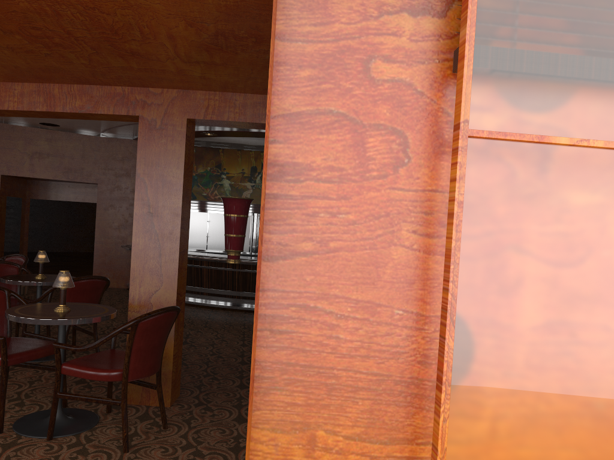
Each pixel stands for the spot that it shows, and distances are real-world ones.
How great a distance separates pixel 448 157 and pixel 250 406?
765 mm

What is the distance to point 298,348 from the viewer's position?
131 cm

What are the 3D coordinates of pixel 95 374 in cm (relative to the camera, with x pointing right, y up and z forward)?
(-121, -78, 304)

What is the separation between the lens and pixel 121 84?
3.70 m

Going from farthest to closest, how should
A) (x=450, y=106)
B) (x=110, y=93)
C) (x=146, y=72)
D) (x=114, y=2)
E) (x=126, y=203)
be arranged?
1. (x=126, y=203)
2. (x=110, y=93)
3. (x=146, y=72)
4. (x=114, y=2)
5. (x=450, y=106)

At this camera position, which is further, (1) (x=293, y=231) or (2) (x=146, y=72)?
(2) (x=146, y=72)

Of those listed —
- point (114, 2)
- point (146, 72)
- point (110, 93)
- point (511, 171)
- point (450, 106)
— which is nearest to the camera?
point (511, 171)

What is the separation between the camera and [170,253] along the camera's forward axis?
148 inches

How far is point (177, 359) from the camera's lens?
391 centimetres

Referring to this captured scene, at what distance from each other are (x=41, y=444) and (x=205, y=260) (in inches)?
300

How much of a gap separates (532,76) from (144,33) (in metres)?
2.03

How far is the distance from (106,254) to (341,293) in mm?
12312

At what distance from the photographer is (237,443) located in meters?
3.23

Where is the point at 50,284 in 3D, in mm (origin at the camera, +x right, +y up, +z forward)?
(-2244, -416, 4655)

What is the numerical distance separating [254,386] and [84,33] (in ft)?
7.26

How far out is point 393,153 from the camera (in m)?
1.31

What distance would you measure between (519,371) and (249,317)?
29.0 feet

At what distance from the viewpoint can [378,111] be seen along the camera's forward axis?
131cm

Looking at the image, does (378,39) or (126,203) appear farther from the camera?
(126,203)

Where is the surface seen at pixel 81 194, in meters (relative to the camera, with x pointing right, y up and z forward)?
(-5.49, 1.04, 12.96)

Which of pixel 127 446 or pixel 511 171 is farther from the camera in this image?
pixel 127 446

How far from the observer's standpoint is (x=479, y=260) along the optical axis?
1.23 m

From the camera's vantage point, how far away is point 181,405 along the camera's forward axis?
3.84m
